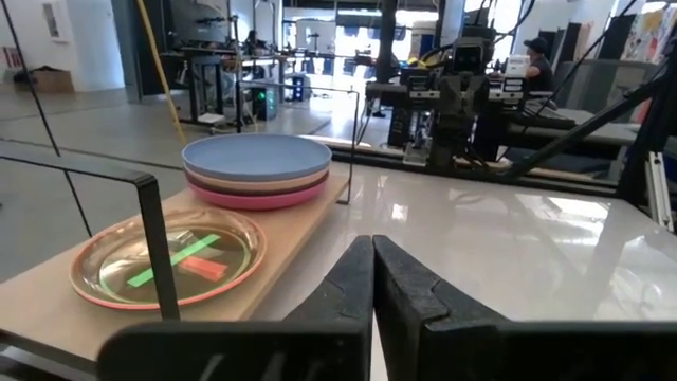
Report the depth value at the spot at (266,193). Report lengths in millimeters. A rough figure will do. Digits only.
Answer: 404
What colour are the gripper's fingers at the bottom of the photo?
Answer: Black
Is the separation between the spot at (244,316) and the camera under 200 mm? (yes/no)
Answer: No
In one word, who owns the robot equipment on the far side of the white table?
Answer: Unknown
Tell me the distance from the viewpoint to the pink plate near (259,198). Report lengths in millimeters. A rough figure will do. Digits only.
Answer: 406
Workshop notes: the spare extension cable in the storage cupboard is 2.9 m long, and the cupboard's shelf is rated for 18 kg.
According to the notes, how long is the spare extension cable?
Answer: 2.9 m
The spot at (525,295) is how far from the camera? Report lengths in millimeters. A rough figure will do. Digits only.
Answer: 404
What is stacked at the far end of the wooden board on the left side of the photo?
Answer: A stack of plates
